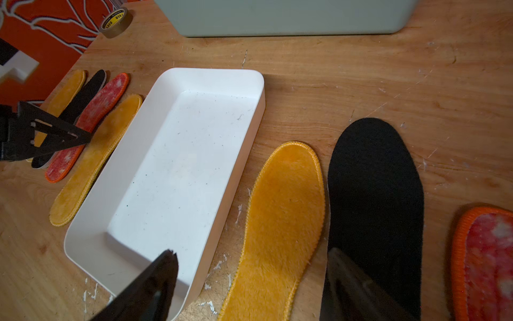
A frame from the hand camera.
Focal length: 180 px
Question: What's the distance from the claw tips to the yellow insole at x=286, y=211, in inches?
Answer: My estimate: 4.2 inches.

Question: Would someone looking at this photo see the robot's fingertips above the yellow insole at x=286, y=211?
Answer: No.

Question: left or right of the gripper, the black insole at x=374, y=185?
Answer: Right!

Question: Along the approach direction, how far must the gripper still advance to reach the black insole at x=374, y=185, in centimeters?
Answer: The black insole at x=374, y=185 is 8.5 centimeters ahead.

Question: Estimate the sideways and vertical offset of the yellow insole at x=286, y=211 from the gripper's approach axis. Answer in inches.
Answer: Go 1.4 inches to the right and 1.9 inches down.

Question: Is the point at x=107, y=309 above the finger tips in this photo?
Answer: No.

